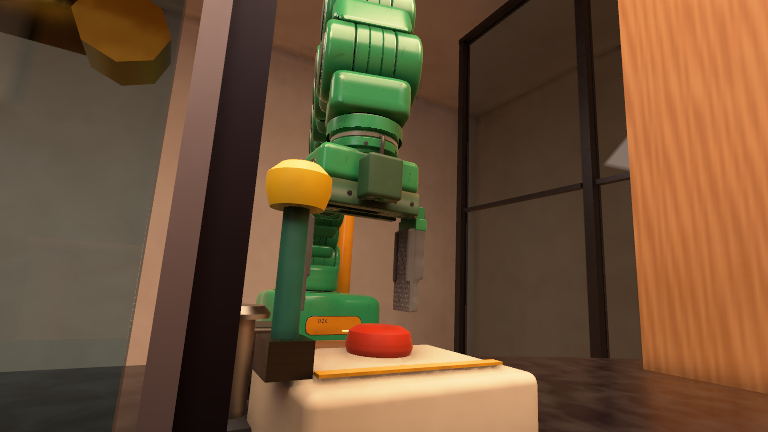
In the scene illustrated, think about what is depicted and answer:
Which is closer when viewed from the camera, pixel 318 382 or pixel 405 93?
pixel 318 382

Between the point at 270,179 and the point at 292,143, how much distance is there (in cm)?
333.9

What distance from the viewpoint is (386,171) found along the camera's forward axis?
11.83 inches

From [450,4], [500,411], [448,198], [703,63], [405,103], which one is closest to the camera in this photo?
[500,411]

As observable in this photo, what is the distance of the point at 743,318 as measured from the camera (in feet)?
1.78

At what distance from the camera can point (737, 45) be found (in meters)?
0.59

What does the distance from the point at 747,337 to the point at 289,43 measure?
3.61m

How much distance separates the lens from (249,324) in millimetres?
312

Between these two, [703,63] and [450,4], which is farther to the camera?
[450,4]

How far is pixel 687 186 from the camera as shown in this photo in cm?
62.5

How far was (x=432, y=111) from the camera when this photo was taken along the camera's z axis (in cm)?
432.0

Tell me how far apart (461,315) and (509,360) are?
199.0 cm

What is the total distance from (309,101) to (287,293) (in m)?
3.58

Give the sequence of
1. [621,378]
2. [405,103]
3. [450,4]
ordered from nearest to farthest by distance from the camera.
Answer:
[405,103], [621,378], [450,4]

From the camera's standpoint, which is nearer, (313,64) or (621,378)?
(621,378)

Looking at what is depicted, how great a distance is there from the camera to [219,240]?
4.38 inches

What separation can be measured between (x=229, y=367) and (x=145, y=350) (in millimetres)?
3188

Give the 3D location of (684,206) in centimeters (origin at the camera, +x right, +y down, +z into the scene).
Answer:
(49.9, -1.6, 62.5)

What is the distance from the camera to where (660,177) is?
0.66 metres

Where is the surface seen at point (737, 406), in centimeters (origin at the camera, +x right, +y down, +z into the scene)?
(41.4, 22.3, 44.1)

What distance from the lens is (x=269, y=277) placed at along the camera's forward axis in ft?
10.40

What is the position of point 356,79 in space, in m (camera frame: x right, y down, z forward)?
(-0.023, -0.115, 0.317)

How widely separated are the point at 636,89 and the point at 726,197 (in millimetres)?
259
